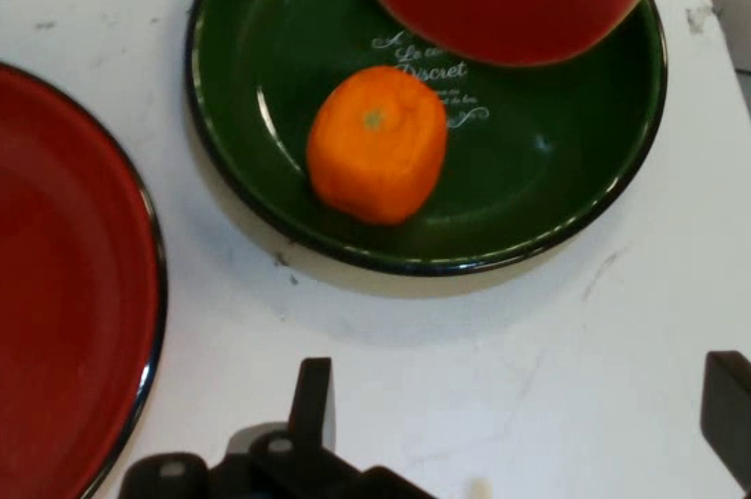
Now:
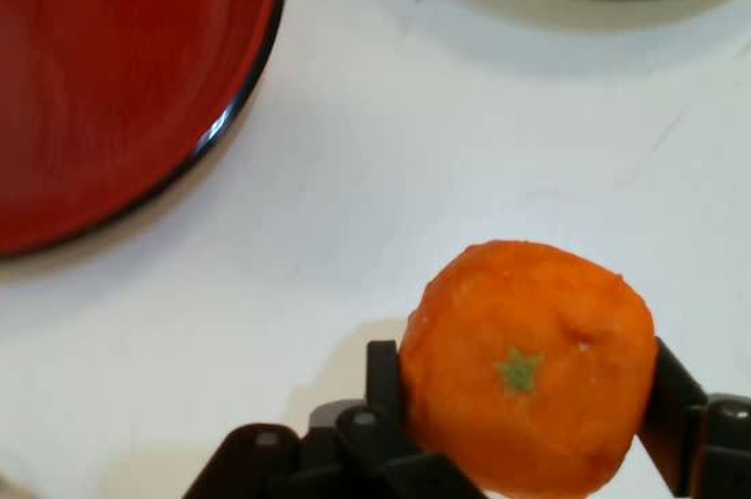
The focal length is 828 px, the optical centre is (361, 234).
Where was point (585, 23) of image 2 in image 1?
[443, 287]
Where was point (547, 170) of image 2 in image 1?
[428, 430]
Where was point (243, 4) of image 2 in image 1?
[132, 319]
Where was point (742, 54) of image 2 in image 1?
[584, 297]
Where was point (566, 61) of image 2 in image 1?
[431, 323]
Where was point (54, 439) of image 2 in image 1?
out of view
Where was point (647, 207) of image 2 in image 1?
[523, 453]
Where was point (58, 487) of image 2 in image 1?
out of view
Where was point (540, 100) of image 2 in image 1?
[413, 363]
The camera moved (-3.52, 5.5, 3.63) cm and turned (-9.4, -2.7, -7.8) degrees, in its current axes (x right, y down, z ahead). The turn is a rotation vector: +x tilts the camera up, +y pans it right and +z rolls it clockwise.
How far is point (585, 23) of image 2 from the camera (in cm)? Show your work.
Same point in image 1: (443, 287)
Lens distortion: small
With the camera's turn undone = (443, 287) rotated by (9.4, 2.7, 7.8) degrees = (484, 165)
Shift in y = 165 − 23 = 142 px
Pixels from centre = 165 − 234 = -69 px
Depth = (focal length × move down − pixels from centre × move ahead) / shift = (828 × 5.5 − (-69) × 3.63) / 142 = (4554 − (-250.47)) / 142 = 4804.47 / 142 = 33.8 cm
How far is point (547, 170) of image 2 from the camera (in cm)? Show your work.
Same point in image 1: (428, 430)
Lens distortion: small
With the camera's turn undone = (428, 430) rotated by (9.4, 2.7, 7.8) degrees = (448, 301)
Shift in y = 301 − 170 = 131 px
Pixels from centre = 301 − 234 = 67 px
Depth = (focal length × move down − pixels from centre × move ahead) / shift = (828 × 5.5 − 67 × 3.63) / 131 = (4554 − 243.21) / 131 = 4310.79 / 131 = 32.9 cm
